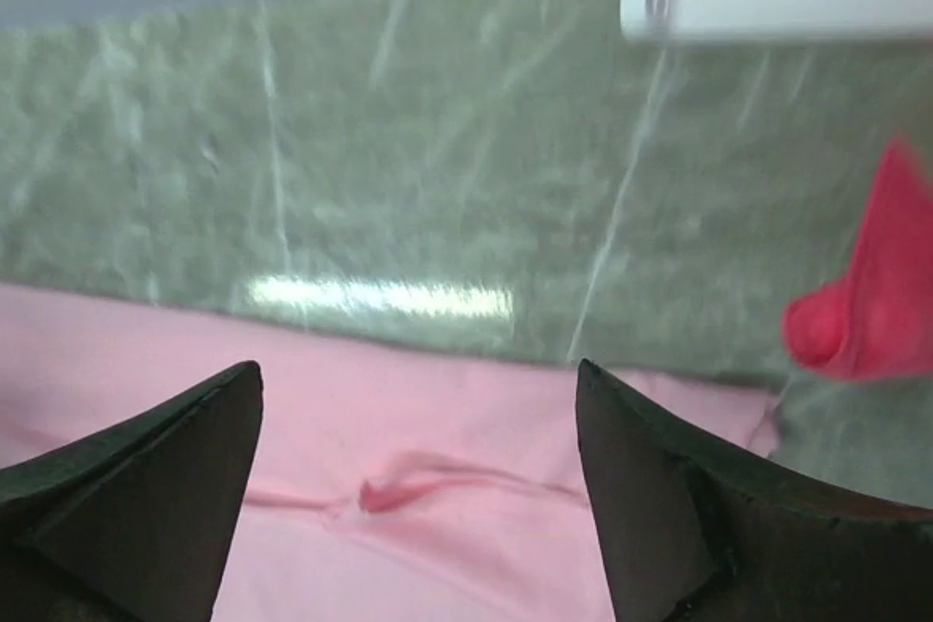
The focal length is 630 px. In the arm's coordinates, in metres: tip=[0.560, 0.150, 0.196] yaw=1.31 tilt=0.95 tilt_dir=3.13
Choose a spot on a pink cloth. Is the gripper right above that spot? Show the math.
Pink cloth: at (416, 540)
Where the gripper would land: (541, 347)
Error right in the picture ≈ -0.068 m
Error up in the picture ≈ -0.105 m
Picture right, in the arm's axes = (cos(yaw), sin(yaw)) = (cos(1.31), sin(1.31)) = (0.258, 0.966)
Picture up, in the arm's axes = (-sin(yaw), cos(yaw)) = (-0.966, 0.258)
Move = error right × picture right + error up × picture up = -0.068 × (0.258, 0.966) + (-0.105) × (-0.966, 0.258) = (0.084, -0.093) m
New position = tip + move = (0.560, 0.150) + (0.084, -0.093) = (0.644, 0.057) m
Distance to move = √(0.084² + (-0.093)²) = 0.125 m
Lined up (within 0.02 m)? 0.125 ≥ 0.02, so no
